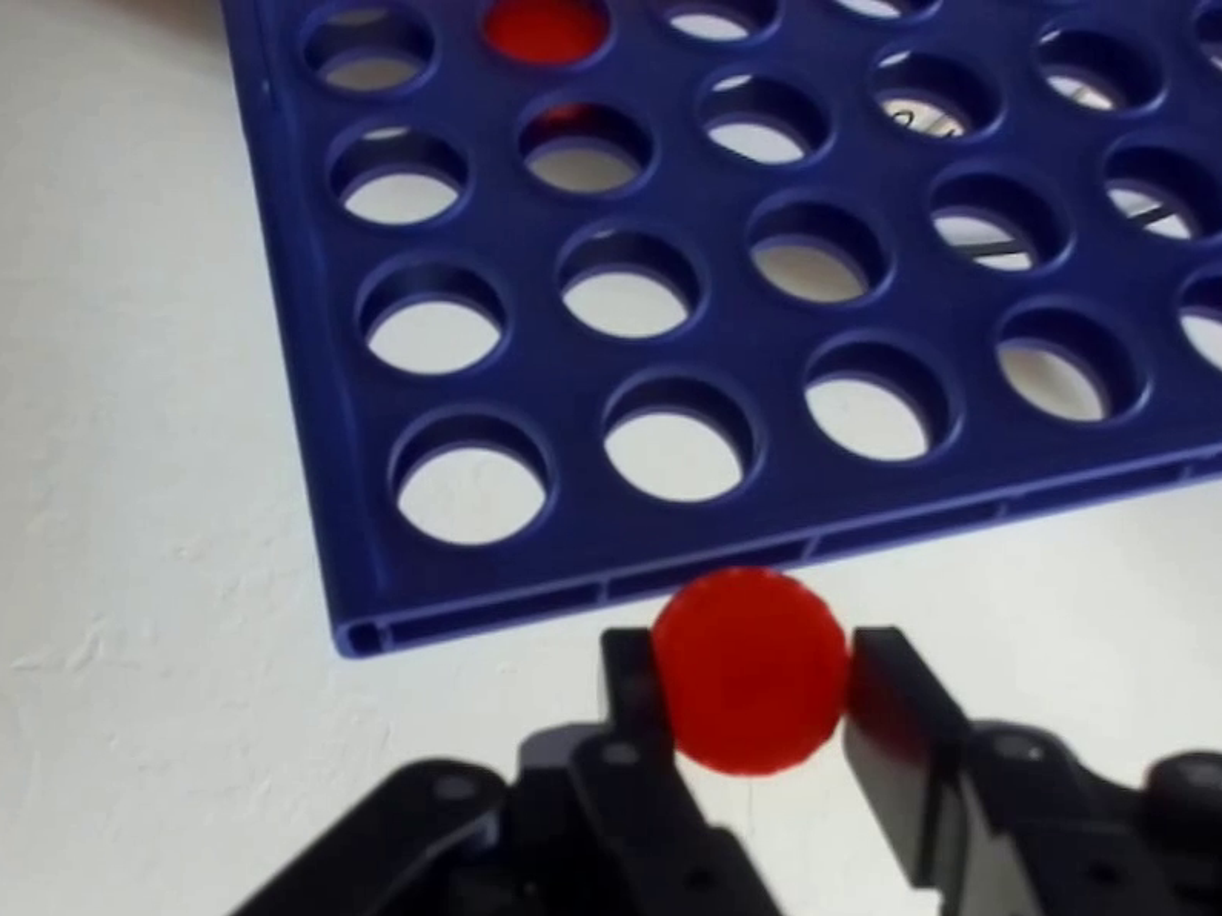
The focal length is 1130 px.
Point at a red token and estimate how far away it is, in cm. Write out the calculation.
Location: (749, 663)
Edge pixels: (731, 569), (780, 772)
Apparent span = sqrt((780 - 731)^2 + (772 - 569)^2) = 209 px
True span: about 2.9 cm
Depth = focal length * true span / apparent span = 1130 * 2.9 / 209 = 15.7 cm
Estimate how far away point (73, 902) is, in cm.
23.7
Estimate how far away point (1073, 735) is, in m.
0.59
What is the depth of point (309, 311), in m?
0.19
